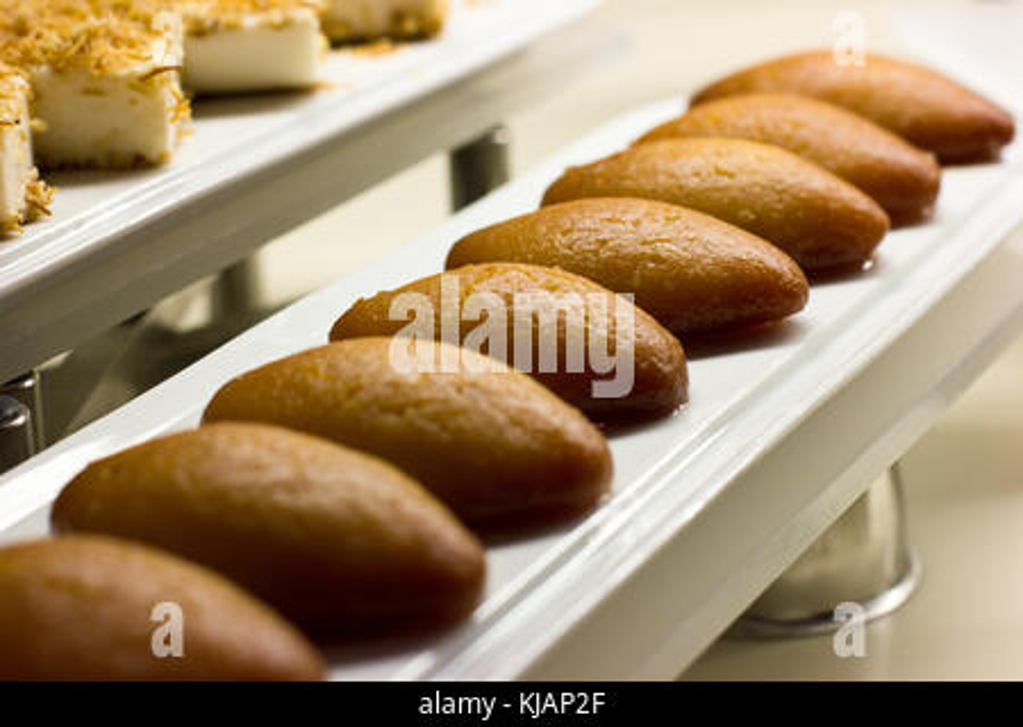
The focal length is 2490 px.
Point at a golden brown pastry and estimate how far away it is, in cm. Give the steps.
Pixel: (289, 523)
Endpoints: (80, 473), (480, 578)
Size in the image = √((480 − 80)² + (578 − 473)²) = 414 px
Real size ≈ 7.8 cm
Depth = focal length × real size / size in the image = 2490 × 7.8 / 414 = 46.9 cm
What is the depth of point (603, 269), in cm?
59.5
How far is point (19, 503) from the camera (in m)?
0.517
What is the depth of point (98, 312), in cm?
66.8
